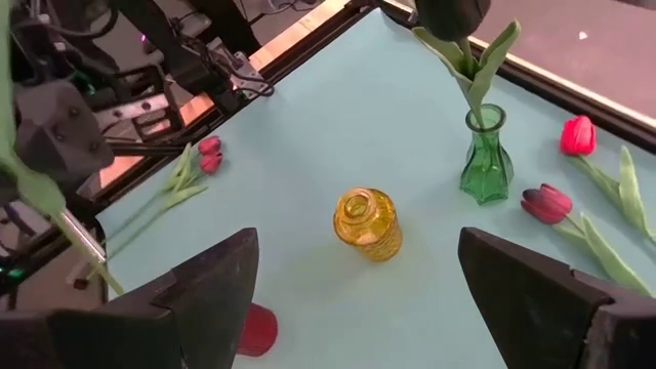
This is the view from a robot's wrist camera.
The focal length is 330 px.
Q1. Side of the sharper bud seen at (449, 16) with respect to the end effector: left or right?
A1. right

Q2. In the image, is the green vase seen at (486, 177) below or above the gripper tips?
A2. Above.

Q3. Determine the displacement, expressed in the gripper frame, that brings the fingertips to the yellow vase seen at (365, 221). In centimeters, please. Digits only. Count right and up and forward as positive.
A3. 2.2, -10.6, 22.0

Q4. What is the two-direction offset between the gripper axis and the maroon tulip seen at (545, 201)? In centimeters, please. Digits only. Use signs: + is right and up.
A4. 21.7, -8.7

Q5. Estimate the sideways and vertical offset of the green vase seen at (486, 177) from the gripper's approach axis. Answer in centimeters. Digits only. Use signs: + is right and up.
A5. 16.3, -7.1

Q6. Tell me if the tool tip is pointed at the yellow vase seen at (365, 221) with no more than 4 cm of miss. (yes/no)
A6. No.

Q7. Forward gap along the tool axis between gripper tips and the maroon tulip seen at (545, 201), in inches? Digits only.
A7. 9.1

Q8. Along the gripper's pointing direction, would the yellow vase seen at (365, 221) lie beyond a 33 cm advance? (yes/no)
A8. No.

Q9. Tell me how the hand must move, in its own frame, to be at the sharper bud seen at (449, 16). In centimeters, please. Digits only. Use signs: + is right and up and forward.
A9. 4.3, 7.5, 7.7

